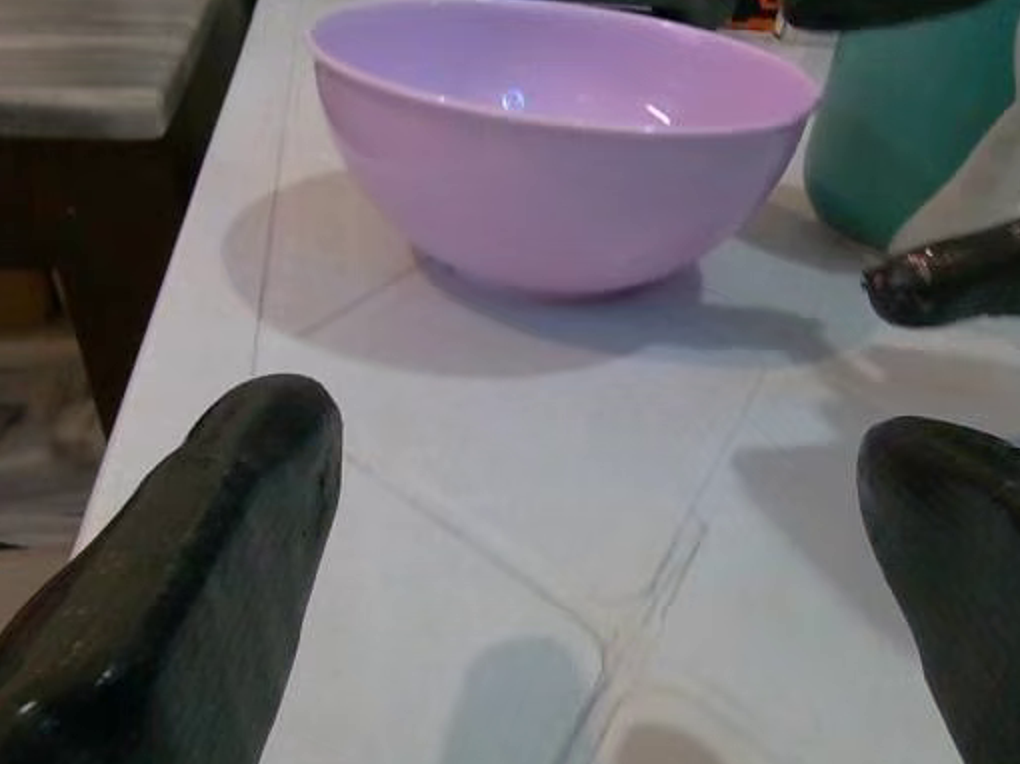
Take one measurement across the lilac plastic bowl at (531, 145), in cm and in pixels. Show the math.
True size ~ 12.8 cm
Opposite edges: (329, 118), (777, 178)
Apparent size = sqrt((777 - 329)**2 + (178 - 118)**2) = 452 px
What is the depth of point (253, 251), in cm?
27.1
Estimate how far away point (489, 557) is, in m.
0.18
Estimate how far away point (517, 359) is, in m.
0.24
